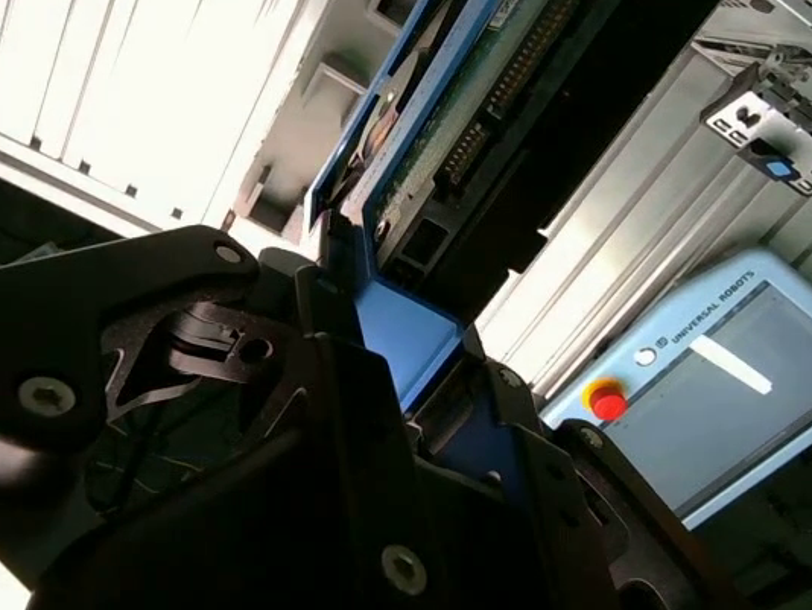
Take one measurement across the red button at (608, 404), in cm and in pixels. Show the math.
True size ≈ 3.1 cm
Opposite edges: (599, 387), (616, 419)
Size in pixels = sqrt((616 - 599)^2 + (419 - 387)^2) = 36 px
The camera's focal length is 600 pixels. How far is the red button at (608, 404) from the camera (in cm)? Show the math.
Distance = focal length * true size / size in pixels = 600 * 3.1 / 36 = 51.7 cm
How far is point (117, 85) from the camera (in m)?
0.446
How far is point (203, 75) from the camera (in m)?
0.441
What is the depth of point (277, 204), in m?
0.480
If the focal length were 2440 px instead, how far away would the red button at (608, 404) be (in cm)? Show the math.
Distance = focal length * true size / size in pixels = 2440 * 3.1 / 36 = 210.1 cm
